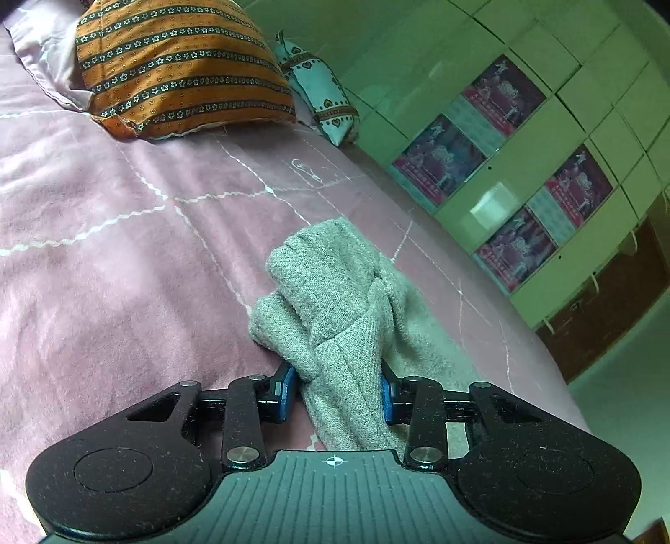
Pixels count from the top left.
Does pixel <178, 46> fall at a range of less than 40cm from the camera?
yep
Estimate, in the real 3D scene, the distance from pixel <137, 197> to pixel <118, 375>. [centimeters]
11.2cm
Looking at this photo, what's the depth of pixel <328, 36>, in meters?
1.057m
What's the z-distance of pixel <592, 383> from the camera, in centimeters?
223.2cm
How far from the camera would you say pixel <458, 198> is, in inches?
68.8in
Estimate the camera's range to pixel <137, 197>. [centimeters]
14.9cm
